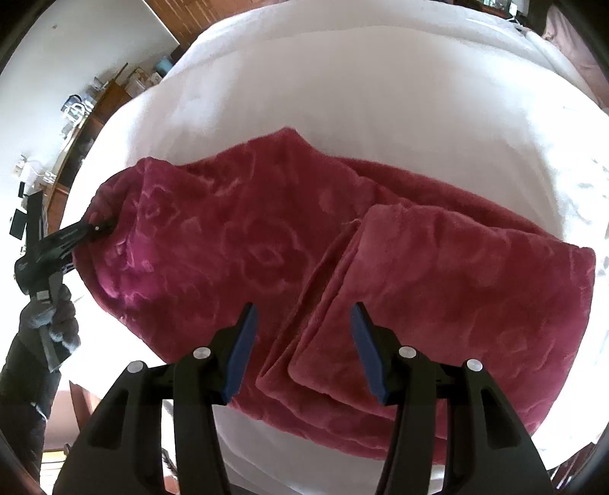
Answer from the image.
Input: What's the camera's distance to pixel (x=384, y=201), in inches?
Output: approximately 7.2 in
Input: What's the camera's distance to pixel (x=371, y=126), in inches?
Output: approximately 8.7 in
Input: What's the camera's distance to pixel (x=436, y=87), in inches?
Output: approximately 8.1 in
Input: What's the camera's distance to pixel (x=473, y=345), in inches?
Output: approximately 5.3 in
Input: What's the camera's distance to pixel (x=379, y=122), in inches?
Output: approximately 8.6 in
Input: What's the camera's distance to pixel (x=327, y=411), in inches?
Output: approximately 6.5 in
